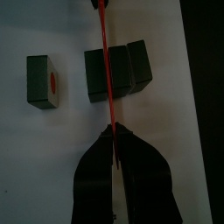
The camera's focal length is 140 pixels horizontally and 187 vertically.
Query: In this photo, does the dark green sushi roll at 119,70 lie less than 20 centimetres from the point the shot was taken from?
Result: yes
